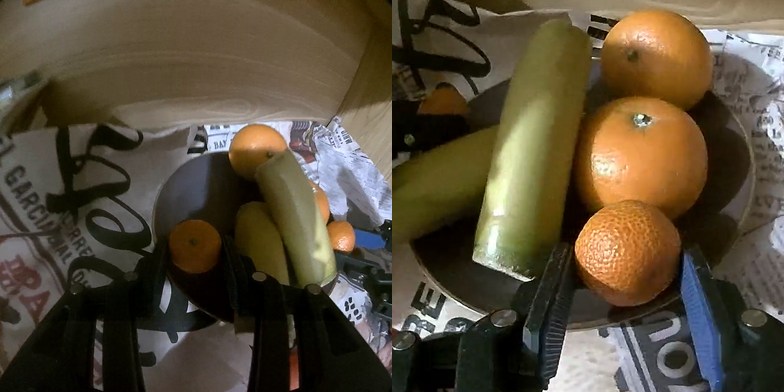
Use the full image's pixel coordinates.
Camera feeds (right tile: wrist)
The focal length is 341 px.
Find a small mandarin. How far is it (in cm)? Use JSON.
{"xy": [628, 252], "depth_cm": 10.3}
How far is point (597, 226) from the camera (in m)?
0.11
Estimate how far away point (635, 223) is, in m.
0.11
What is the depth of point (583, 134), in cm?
14.3
